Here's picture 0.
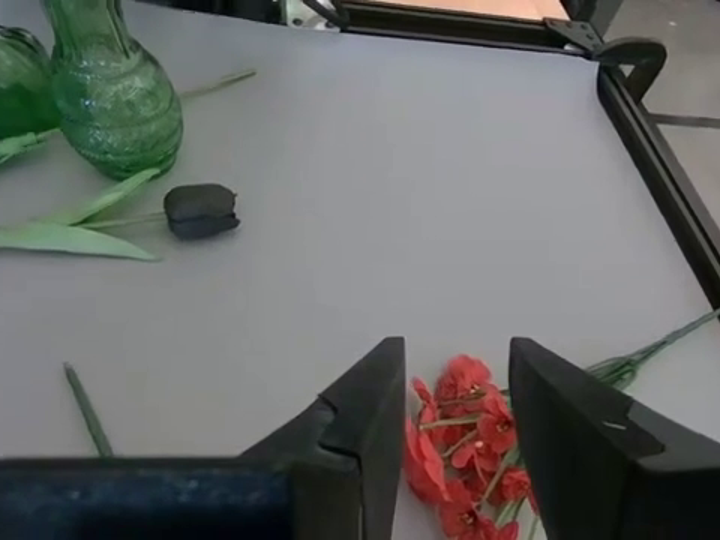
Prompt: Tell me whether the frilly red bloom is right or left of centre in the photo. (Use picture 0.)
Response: right

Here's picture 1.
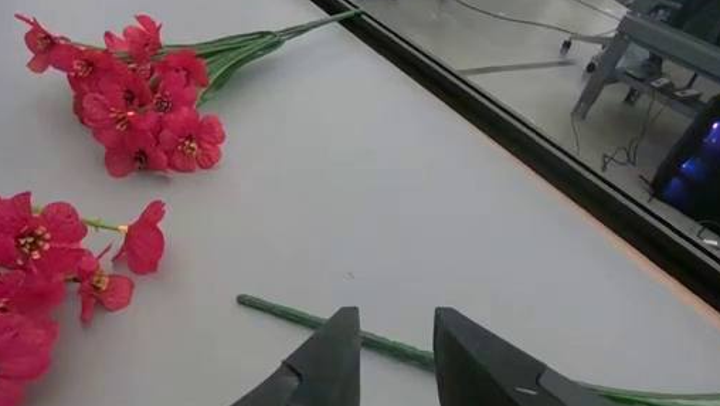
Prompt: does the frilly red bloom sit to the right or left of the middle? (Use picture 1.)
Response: left

